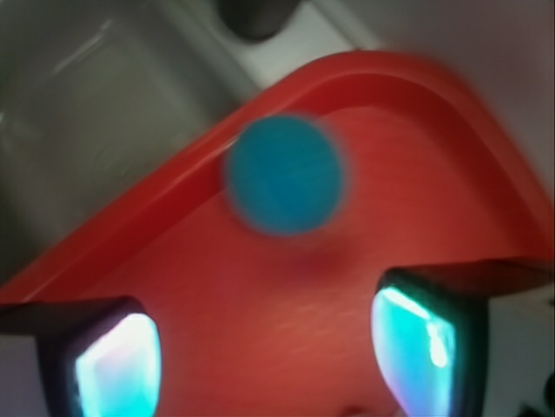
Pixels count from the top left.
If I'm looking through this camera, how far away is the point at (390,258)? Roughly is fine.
13 cm
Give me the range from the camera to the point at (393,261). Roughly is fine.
13 cm
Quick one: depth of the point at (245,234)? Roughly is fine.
13 cm
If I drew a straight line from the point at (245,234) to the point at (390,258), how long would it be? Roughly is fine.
7 cm
